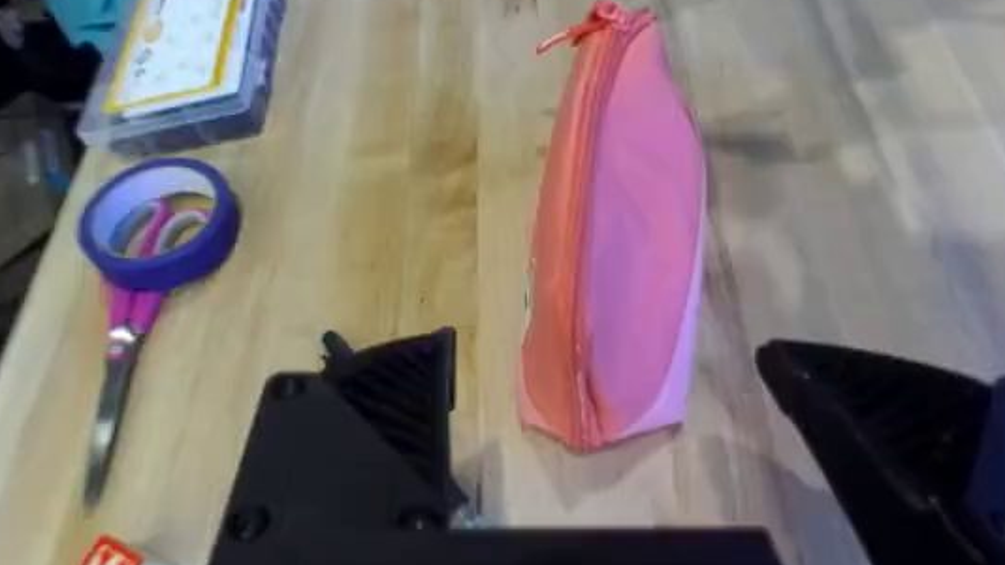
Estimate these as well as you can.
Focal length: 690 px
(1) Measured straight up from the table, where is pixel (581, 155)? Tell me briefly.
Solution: It's 9.2 cm up.
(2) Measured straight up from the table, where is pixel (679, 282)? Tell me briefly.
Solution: Its height is 5.2 cm.
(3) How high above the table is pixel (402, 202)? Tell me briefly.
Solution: Its height is 0.0 cm.
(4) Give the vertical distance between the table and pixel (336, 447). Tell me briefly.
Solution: Its height is 23.5 cm.
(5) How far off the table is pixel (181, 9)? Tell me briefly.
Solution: Its height is 3.8 cm.
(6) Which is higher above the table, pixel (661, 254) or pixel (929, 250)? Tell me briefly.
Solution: Pixel (661, 254) is higher.
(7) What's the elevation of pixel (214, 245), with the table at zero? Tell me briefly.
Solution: Its height is 1.7 cm.
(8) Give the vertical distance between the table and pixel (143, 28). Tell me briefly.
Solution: Its height is 3.7 cm.
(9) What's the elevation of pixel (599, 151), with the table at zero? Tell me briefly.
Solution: Its height is 8.4 cm.
